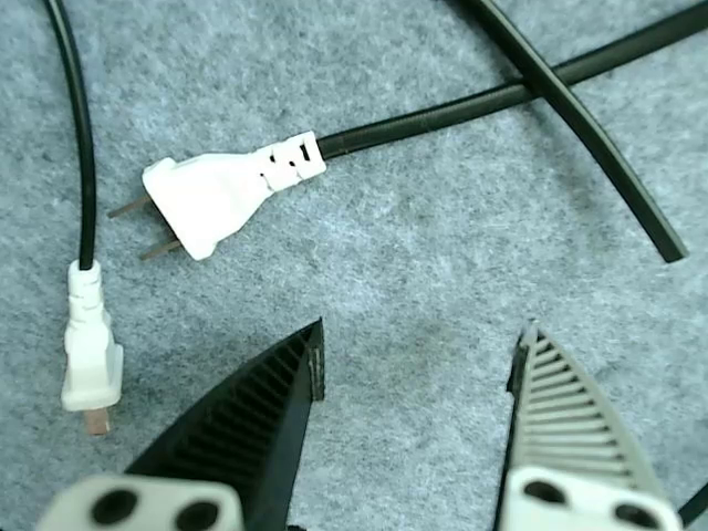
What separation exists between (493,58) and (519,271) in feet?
0.180

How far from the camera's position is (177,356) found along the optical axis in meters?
0.152

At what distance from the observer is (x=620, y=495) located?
0.073 meters

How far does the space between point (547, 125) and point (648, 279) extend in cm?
5.4

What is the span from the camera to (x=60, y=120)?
115 mm

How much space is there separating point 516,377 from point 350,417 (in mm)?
69

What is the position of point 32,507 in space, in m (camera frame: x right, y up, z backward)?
(-0.122, -0.092, -0.189)

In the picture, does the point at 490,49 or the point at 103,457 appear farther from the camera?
the point at 103,457

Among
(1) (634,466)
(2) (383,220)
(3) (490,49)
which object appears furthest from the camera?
(2) (383,220)

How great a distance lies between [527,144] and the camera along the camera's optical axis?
11.5 centimetres

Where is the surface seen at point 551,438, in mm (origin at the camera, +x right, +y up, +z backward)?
(34, -30, -86)

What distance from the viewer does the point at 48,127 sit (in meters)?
0.116

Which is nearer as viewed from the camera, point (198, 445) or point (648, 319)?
point (198, 445)

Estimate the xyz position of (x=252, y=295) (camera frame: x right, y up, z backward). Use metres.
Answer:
(-0.028, -0.009, -0.139)

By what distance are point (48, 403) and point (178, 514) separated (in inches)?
4.77

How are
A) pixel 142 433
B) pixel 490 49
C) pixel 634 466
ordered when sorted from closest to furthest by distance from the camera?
pixel 634 466
pixel 490 49
pixel 142 433

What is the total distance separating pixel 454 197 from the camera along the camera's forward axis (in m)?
0.122

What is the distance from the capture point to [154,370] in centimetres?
15.5

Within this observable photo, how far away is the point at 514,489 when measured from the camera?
0.073 m

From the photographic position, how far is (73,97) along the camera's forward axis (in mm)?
105

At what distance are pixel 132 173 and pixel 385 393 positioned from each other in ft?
0.314

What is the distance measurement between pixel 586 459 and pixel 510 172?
0.066 m

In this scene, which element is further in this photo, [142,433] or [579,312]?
[142,433]
